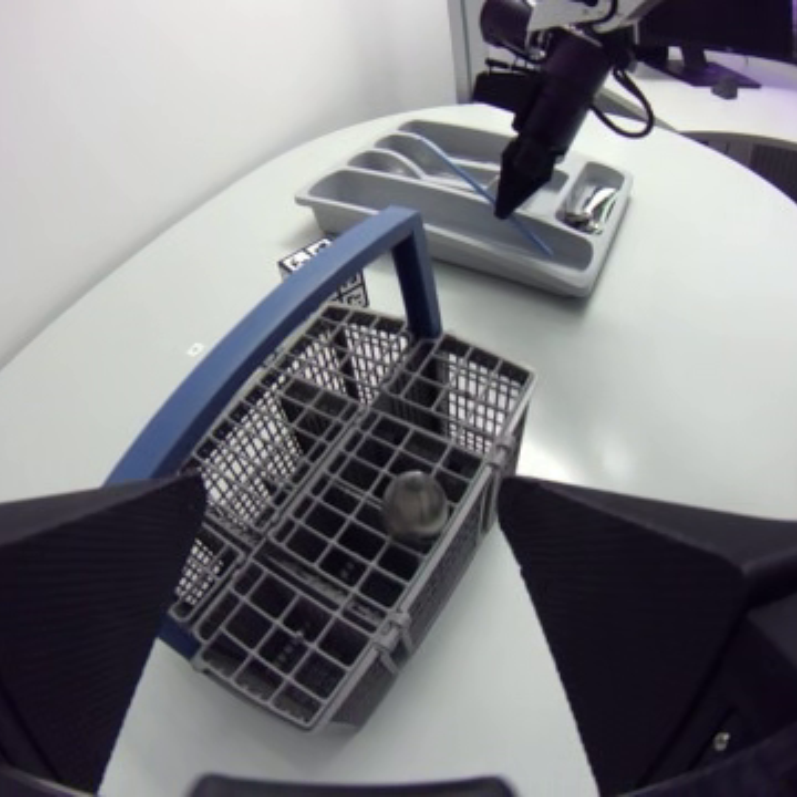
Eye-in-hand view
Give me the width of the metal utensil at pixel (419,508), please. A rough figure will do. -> 1 inch.
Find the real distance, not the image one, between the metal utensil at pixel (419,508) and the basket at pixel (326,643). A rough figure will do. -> 3 inches.
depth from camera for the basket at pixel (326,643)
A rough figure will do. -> 8 inches.
